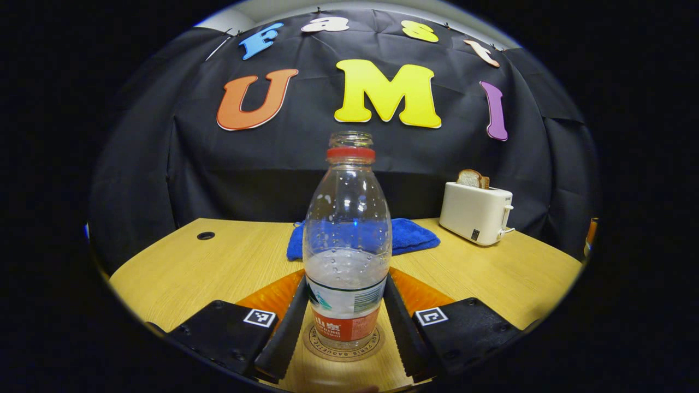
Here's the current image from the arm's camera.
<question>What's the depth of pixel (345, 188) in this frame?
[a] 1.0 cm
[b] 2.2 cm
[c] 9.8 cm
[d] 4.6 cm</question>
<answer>[c] 9.8 cm</answer>
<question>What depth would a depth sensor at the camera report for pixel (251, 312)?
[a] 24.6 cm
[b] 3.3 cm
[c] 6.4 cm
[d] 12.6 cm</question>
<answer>[c] 6.4 cm</answer>
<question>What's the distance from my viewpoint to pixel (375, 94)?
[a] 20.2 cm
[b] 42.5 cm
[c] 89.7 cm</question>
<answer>[b] 42.5 cm</answer>
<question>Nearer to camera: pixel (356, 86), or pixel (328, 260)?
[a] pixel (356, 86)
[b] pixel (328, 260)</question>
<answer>[b] pixel (328, 260)</answer>
